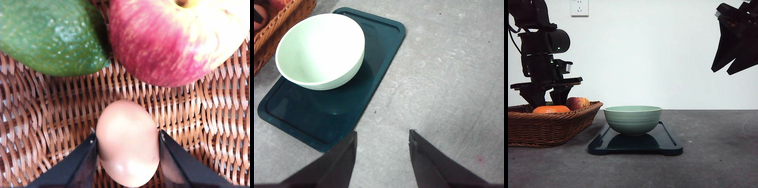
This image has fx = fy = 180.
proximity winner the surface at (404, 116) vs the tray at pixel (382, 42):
The surface at (404, 116)
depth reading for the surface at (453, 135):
25.2 cm
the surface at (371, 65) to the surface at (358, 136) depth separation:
4.9 cm
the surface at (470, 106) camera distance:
26.8 cm
